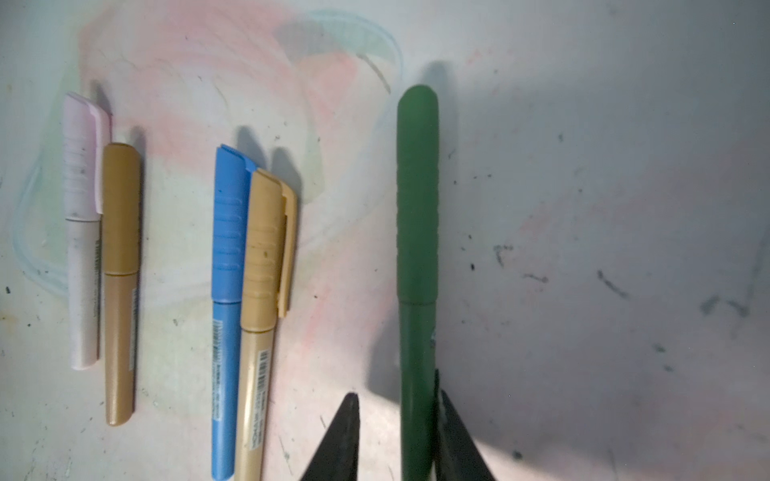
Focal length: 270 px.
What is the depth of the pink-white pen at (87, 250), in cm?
13.6
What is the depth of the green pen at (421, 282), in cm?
8.8
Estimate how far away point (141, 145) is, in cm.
13.4
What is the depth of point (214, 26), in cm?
11.5
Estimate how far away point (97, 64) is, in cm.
13.9
